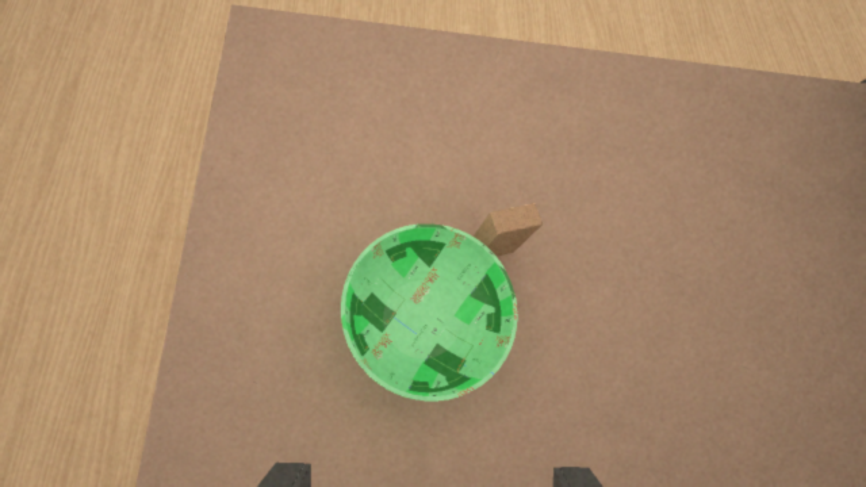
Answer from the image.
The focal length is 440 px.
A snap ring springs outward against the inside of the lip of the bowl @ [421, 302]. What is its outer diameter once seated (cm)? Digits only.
13
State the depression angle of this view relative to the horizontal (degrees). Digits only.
68
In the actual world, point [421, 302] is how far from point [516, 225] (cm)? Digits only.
11
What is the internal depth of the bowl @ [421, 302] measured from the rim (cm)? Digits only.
5
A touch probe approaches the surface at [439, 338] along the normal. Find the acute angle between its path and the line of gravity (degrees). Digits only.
0
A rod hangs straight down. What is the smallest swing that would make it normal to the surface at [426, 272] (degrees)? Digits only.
34
